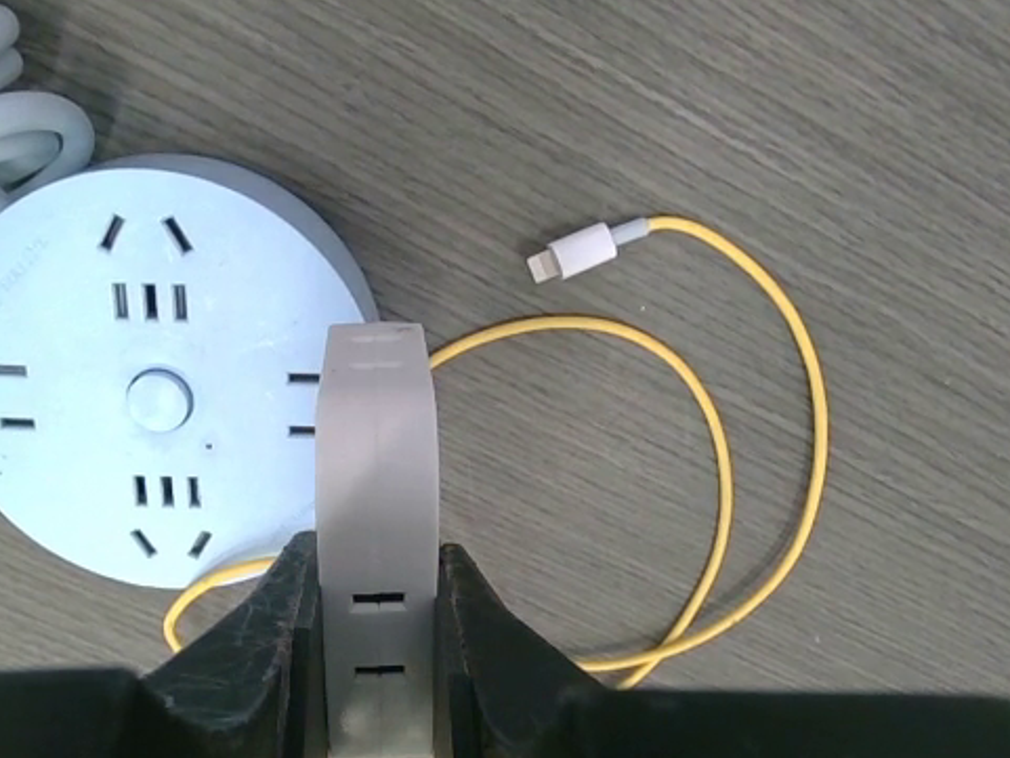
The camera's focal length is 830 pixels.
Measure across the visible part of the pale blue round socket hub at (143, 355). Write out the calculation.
Real span ≈ 10.0 cm
Edge pixels: (81, 566), (203, 158)
Span in the image = √((203 − 81)² + (566 − 158)²) = 426 px
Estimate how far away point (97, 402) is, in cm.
18.3
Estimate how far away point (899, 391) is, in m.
0.211
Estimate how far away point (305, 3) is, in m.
0.180
